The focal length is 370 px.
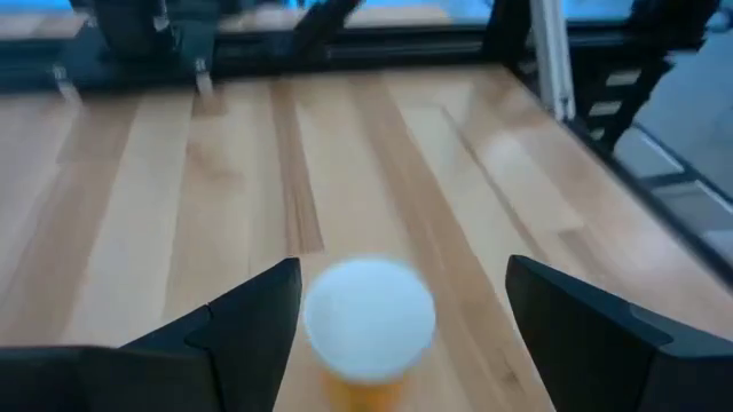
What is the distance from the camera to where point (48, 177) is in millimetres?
250

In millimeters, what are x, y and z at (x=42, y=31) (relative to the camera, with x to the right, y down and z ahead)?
(-351, -192, 395)

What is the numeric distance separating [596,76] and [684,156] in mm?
1797

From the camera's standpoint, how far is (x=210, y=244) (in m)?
0.221

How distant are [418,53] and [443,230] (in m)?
0.231

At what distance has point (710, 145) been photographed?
1833mm

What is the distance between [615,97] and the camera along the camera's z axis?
0.477m

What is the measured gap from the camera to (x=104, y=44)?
1.093 ft

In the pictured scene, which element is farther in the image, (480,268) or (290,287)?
(480,268)

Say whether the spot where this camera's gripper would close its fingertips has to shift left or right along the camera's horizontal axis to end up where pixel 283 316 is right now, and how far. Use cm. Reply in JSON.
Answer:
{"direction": "left", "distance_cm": 3.1}

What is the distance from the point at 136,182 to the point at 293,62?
0.185 m

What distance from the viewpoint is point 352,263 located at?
0.135m

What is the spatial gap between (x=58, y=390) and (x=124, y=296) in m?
0.188

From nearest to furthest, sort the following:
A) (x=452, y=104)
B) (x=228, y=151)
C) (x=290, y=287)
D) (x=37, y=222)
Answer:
1. (x=290, y=287)
2. (x=37, y=222)
3. (x=228, y=151)
4. (x=452, y=104)

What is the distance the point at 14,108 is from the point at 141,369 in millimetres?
383

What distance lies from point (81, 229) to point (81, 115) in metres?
0.134

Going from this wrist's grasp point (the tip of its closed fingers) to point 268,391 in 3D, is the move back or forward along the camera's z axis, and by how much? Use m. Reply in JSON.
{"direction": "back", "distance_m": 0.027}

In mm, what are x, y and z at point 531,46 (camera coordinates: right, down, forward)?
(175, -177, 399)

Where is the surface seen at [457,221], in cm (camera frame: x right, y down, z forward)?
(5.8, 0.8, 24.6)

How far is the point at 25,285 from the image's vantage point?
19.5cm

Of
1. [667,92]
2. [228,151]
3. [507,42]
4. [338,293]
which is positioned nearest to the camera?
[338,293]

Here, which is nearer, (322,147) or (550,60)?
(322,147)

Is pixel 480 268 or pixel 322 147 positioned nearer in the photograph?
pixel 480 268

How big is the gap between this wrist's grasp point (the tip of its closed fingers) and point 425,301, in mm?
25

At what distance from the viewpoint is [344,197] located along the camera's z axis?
10.04 inches

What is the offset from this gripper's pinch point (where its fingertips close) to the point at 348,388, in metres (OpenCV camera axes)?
(-0.020, 0.063, 0.060)

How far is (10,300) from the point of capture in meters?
0.189
